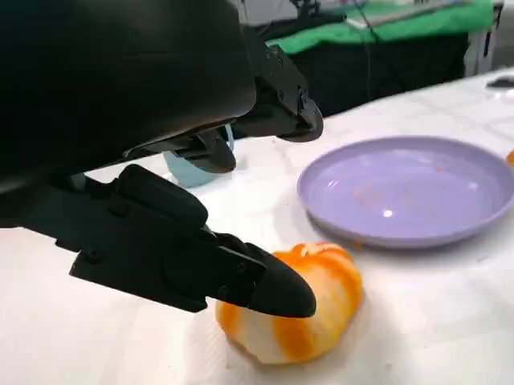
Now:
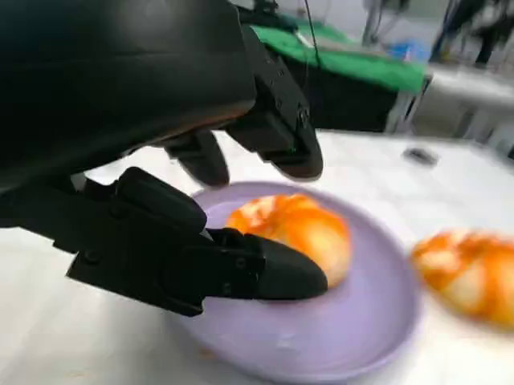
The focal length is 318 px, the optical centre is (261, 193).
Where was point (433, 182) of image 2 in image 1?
out of view
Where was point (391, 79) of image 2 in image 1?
[455, 23]
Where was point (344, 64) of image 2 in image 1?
[401, 29]
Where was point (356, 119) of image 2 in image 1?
[430, 75]
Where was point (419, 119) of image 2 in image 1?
[501, 49]
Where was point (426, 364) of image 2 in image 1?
out of view
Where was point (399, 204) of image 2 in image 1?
[488, 128]
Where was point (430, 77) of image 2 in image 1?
[500, 3]
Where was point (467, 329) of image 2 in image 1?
out of view
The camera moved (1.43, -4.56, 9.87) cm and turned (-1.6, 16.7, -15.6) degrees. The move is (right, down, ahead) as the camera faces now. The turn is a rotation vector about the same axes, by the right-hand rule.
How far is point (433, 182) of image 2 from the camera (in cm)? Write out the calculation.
Match in image 1: out of view, so can't triangulate
Estimated depth ≈ 47.3 cm
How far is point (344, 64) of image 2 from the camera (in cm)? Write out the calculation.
Match in image 1: (401, 29)
Lens distortion: small
Corrected for the turn = (401, 29) rotated by (1.6, -16.7, 15.6) degrees = (338, 62)
Shift in x = 338 − 344 = -6 px, too small to triangulate
Estimated depth ≈ 74.5 cm
